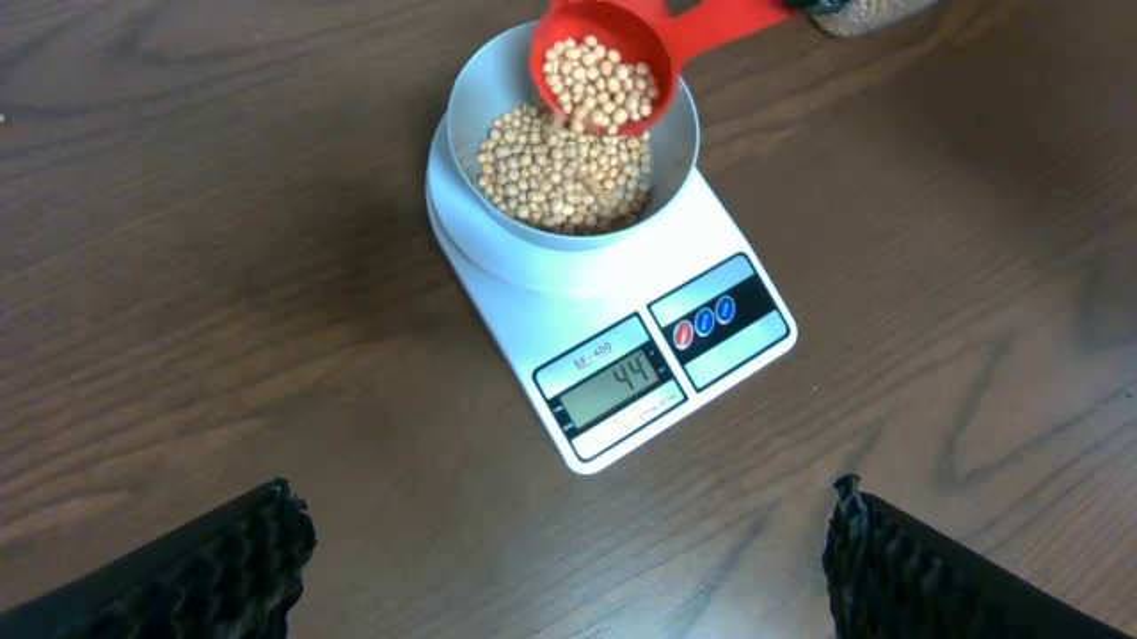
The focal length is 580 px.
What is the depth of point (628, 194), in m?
0.31
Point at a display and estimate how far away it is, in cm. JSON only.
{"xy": [629, 375], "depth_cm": 31.1}
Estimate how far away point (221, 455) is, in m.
0.30
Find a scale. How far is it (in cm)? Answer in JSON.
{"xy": [636, 322], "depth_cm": 31.5}
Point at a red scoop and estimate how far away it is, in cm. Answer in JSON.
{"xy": [661, 38], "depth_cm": 22.6}
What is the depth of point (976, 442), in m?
0.34
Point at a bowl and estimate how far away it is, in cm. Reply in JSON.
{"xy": [494, 87], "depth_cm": 29.7}
